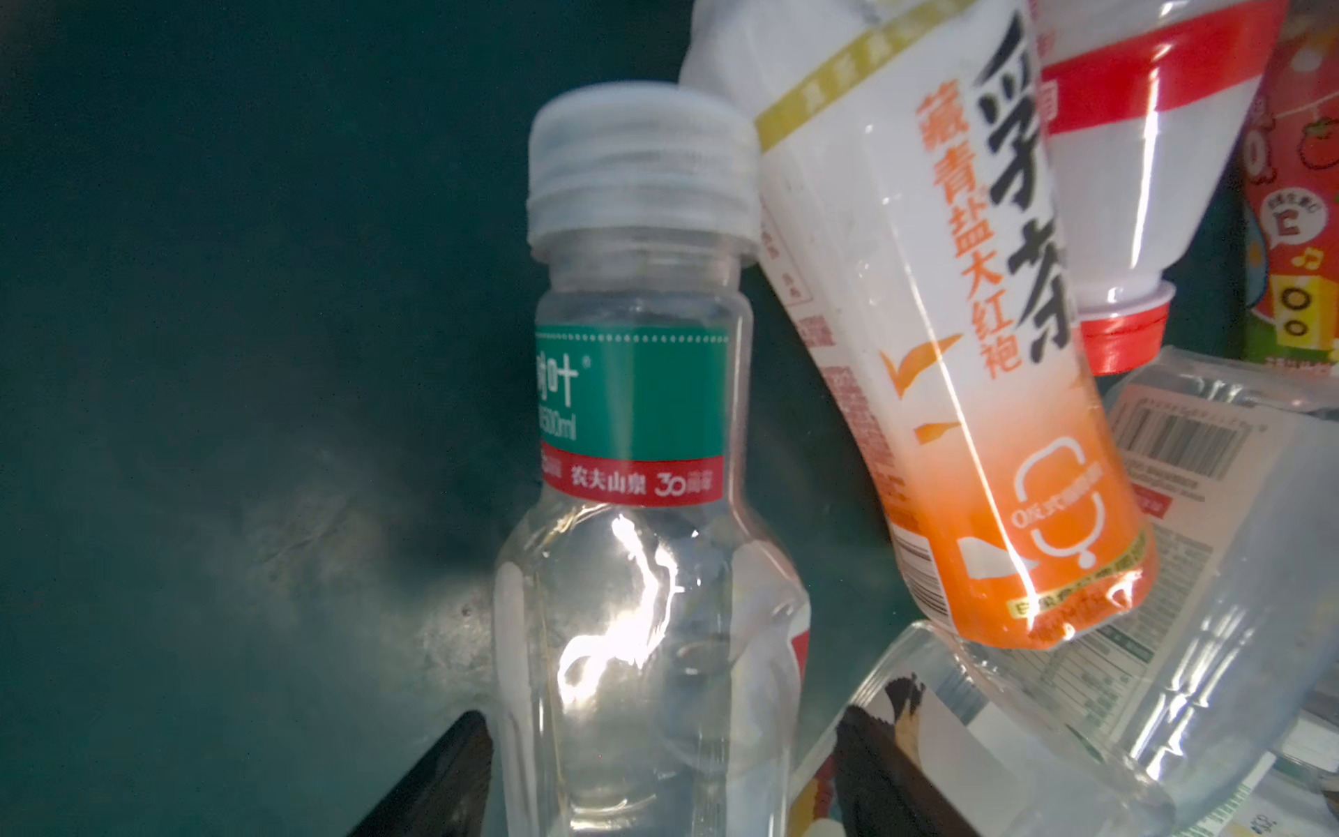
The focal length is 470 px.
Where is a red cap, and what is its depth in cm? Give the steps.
Pixel: (1123, 341)
Edges: (1125, 316), (1136, 367)
Size in the image = √((1136 - 1125)² + (367 - 316)²) = 52 px
Real size ≈ 1.5 cm
Distance = focal length · real size / size in the image = 470 · 1.5 / 52 = 13.6 cm
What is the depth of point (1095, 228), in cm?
11.2
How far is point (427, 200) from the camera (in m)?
0.100
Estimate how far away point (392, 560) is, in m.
0.116
